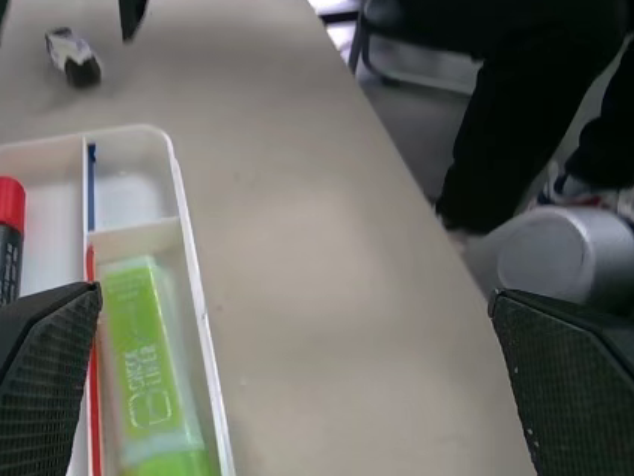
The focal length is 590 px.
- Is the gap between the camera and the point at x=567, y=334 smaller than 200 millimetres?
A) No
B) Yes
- B
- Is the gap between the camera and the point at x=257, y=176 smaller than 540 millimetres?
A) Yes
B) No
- A
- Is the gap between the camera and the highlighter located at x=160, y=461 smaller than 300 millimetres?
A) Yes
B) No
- A
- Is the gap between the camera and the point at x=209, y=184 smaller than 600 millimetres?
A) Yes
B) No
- A
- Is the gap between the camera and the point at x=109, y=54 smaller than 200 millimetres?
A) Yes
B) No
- B
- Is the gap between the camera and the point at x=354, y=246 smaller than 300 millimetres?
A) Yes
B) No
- A
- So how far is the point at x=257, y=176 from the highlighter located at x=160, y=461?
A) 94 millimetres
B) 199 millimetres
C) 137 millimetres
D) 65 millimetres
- C
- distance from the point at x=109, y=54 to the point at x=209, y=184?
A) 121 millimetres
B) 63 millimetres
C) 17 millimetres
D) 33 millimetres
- A
